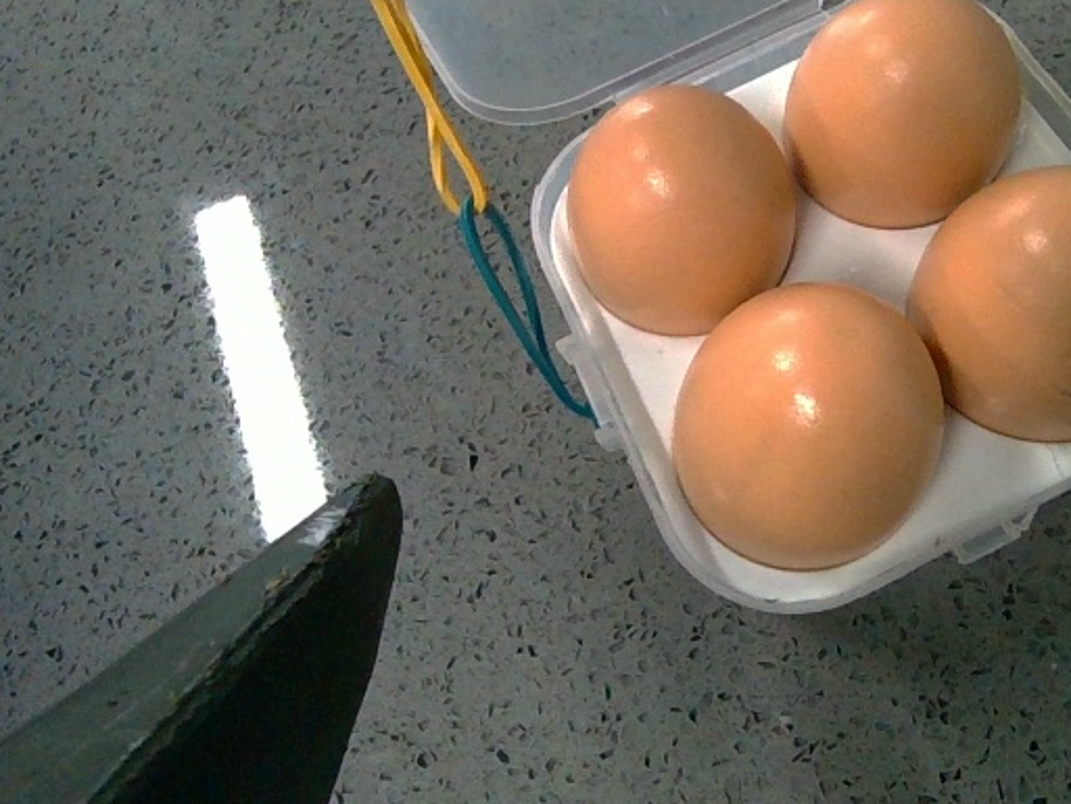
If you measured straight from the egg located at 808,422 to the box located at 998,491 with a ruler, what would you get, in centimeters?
4.0 centimeters
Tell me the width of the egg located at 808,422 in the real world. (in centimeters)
4.2 centimeters
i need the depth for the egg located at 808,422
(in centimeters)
11.8 centimeters
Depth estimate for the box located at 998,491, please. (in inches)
5.3 inches
